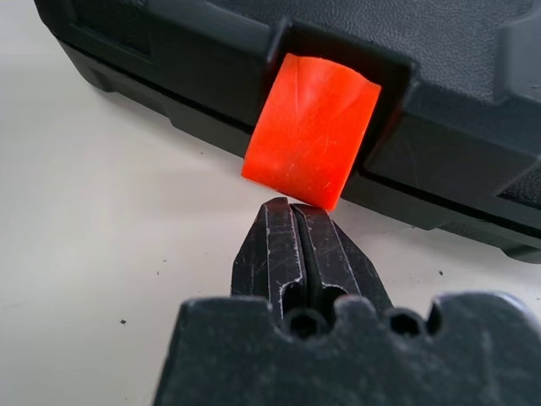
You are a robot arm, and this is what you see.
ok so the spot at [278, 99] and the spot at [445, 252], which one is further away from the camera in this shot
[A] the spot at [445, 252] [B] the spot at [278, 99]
A
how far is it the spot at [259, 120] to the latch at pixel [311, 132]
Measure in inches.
0.5 in
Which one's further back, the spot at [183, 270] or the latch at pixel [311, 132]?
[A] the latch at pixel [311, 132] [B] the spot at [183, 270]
B
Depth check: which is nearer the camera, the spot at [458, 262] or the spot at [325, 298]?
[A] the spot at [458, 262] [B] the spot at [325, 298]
B
